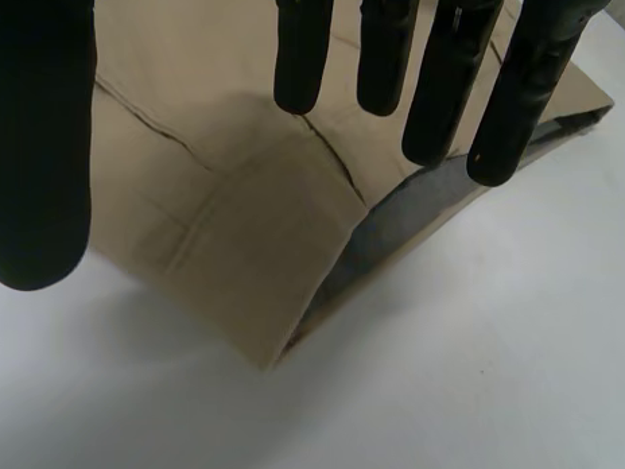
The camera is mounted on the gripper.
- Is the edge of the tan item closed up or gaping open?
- Its edge is gaping open, showing a greyish inside.
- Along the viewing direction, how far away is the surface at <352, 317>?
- About 20.2 centimeters from the camera.
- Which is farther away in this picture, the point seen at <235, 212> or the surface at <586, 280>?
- Farther: the surface at <586, 280>
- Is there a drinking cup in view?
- No, there isn't one.
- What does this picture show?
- A tan, creased item that looks like fabric lies on a plain white surface, with the gripper's black fingers reaching in from the top.
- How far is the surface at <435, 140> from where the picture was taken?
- The depth is 14.4 centimeters.
